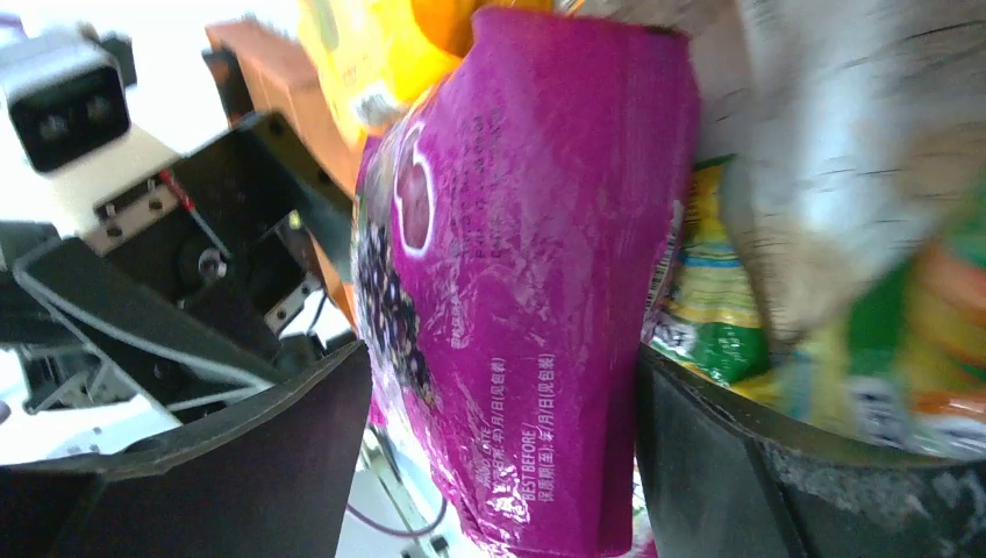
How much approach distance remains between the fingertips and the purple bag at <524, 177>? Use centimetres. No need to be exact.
Approximately 1 cm.
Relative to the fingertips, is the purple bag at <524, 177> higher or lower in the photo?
Higher.
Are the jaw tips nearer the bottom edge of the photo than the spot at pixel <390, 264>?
Yes.
